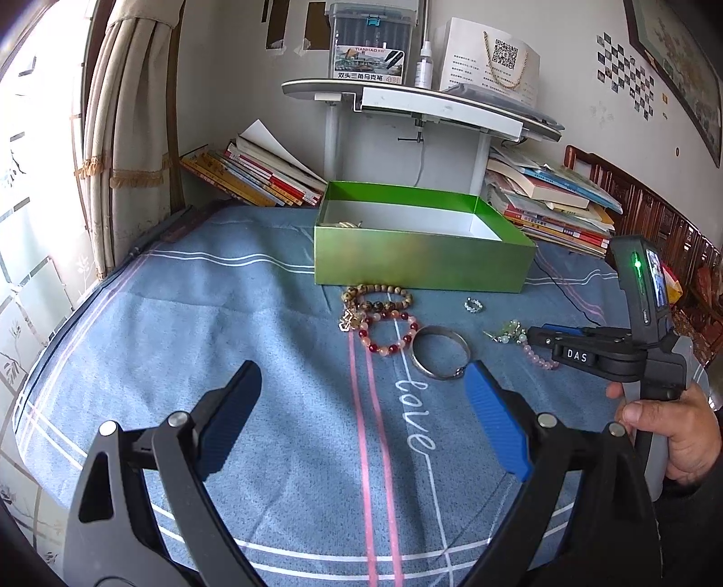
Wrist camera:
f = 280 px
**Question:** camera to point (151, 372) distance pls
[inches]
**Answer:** about 7.4 in

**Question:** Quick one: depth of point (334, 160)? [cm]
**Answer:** about 55.4 cm

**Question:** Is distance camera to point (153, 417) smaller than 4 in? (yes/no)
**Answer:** no

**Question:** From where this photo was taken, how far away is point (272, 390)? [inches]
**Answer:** about 7.8 in

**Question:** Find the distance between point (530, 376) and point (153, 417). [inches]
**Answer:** about 13.2 in

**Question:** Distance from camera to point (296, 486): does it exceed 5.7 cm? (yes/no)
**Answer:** yes

